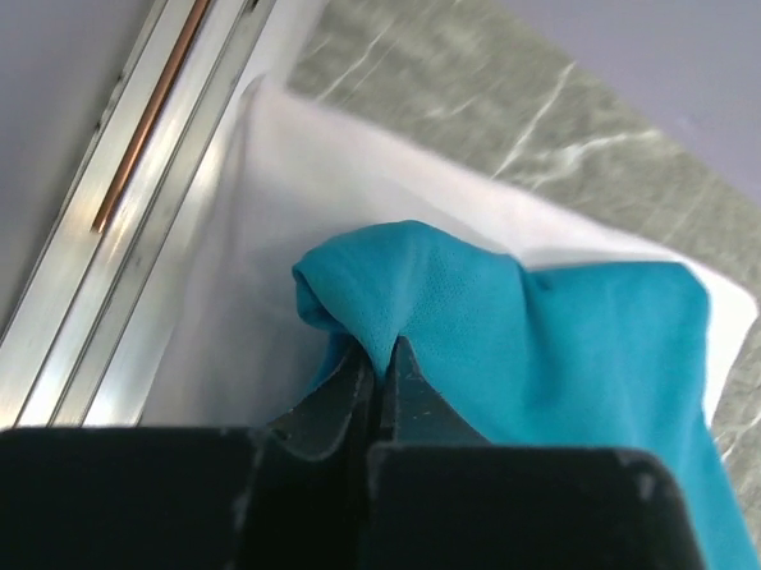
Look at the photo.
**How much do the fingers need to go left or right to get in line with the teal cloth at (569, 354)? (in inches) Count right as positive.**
2.8

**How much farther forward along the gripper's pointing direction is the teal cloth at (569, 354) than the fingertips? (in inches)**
1.0

